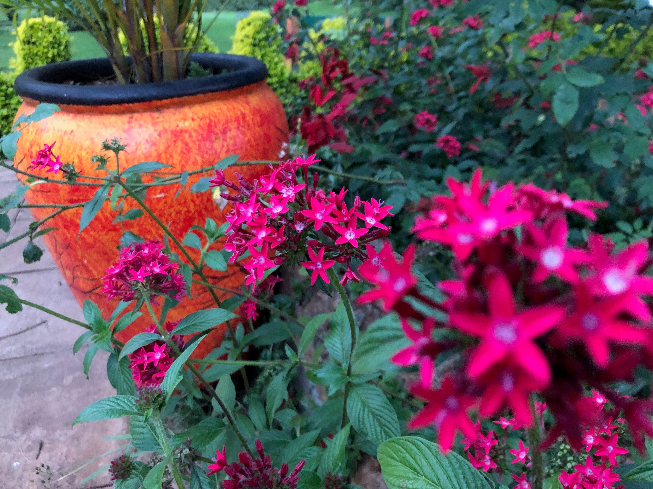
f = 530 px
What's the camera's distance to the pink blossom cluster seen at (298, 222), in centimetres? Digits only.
24.6
